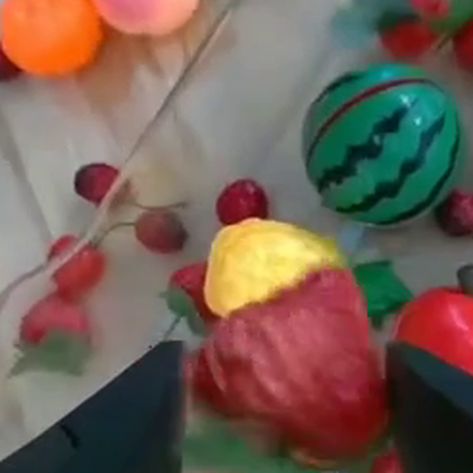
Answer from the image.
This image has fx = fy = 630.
In cm, what is the displacement from the camera's optical center to the striped watermelon? Use the axes x right, y down, z forward. -> 4.9, -4.0, 22.0
